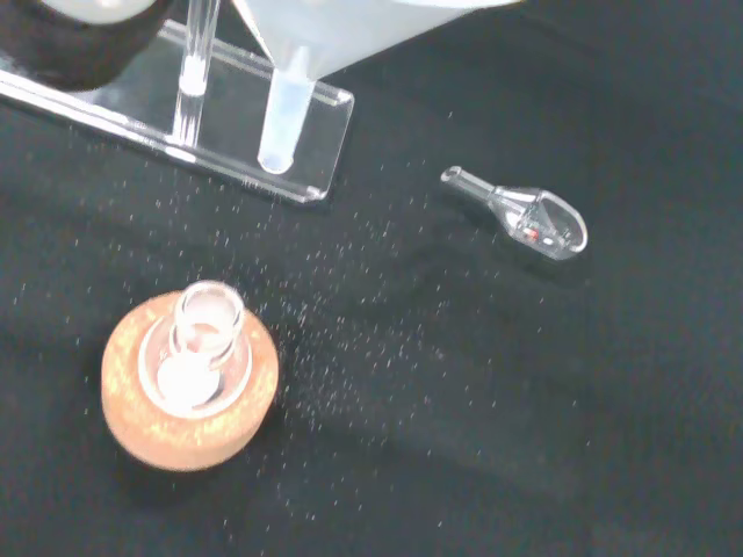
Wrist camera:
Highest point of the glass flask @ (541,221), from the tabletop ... 1.0 in
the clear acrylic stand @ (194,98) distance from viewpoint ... 17.7 in
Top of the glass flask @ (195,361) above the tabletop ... 3.5 in
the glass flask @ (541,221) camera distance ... 18.9 in
